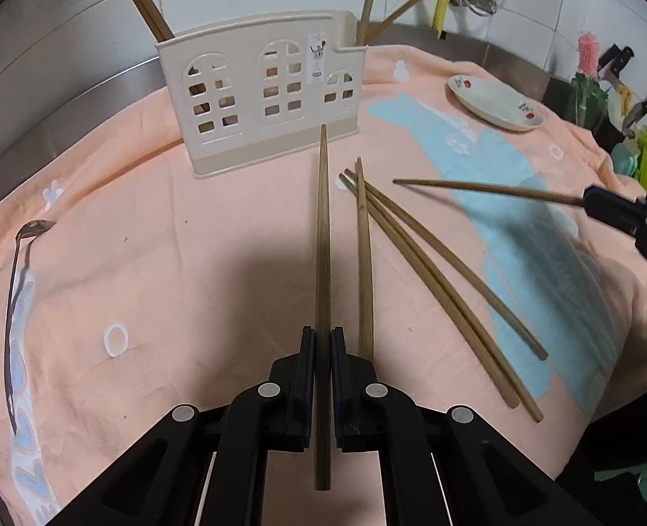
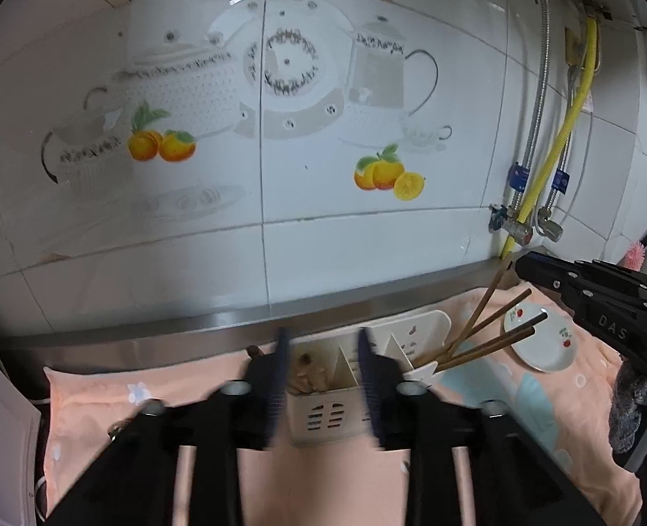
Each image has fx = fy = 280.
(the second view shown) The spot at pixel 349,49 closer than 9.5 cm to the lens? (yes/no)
no
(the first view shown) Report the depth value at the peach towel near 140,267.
19 cm
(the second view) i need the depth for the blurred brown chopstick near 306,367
28 cm
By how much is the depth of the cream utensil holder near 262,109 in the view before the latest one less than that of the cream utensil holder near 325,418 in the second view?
3 cm
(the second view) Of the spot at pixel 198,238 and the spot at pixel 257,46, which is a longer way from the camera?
the spot at pixel 198,238
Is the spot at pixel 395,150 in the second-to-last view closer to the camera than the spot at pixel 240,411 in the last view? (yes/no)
no
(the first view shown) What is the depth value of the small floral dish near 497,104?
39 cm
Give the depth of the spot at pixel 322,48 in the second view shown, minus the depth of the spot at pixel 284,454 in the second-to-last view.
7 cm
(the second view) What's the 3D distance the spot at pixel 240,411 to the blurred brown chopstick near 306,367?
22 cm
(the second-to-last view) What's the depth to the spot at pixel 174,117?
26 cm
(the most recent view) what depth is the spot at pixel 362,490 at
24 cm
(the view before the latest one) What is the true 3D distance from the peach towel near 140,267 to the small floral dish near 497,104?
60 cm
